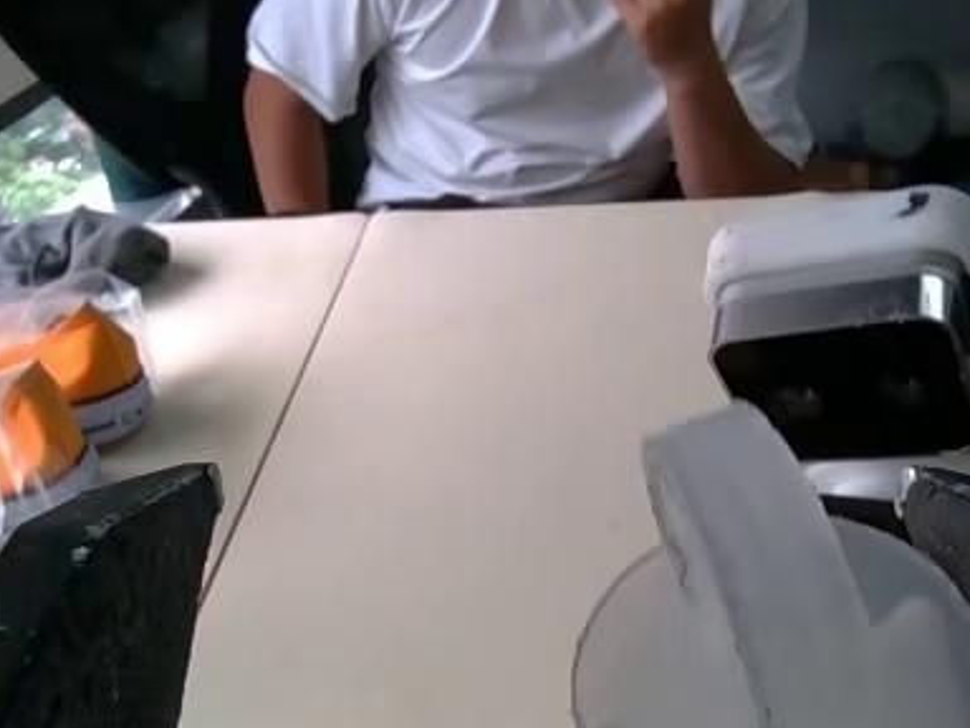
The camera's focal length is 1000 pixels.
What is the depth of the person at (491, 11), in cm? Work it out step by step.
True size ≈ 56.1 cm
Opposite edges: (252, 21), (808, 0)
Apparent size = √((808 − 252)² + (21 − 0)²) = 556 px
Depth = focal length × true size ÷ apparent size = 1000 × 56.1 ÷ 556 = 100.9 cm
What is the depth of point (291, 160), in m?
1.08
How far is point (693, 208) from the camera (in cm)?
73.1
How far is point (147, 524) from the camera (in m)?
0.08
